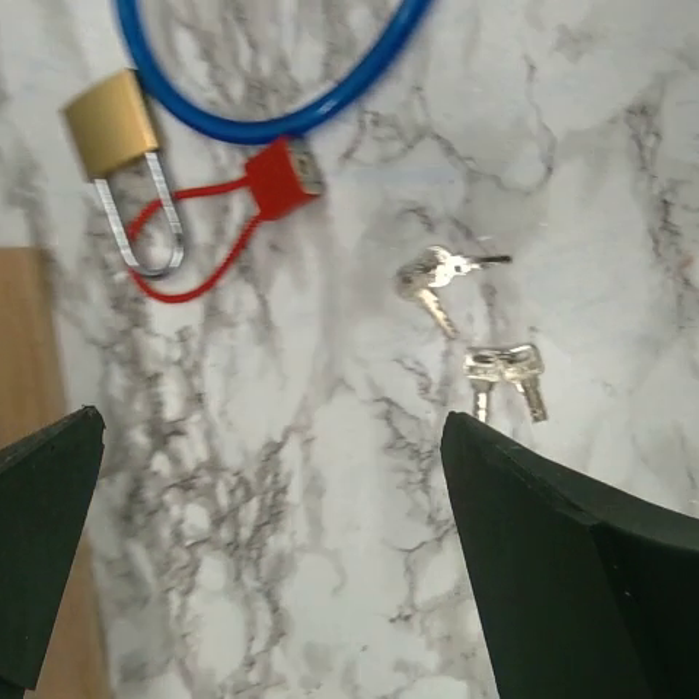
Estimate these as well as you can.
Operator: Work out how far left or right the key at <522, 360> is from the claw. (in centimetres) A rough figure will do. Write numbers in words.
Robot: twelve centimetres to the right
Operator: Along the approach direction, how far is the key at <522, 360> past the fingertips in centimetres? A rough figure will do. Write numbers in words.
Robot: ten centimetres
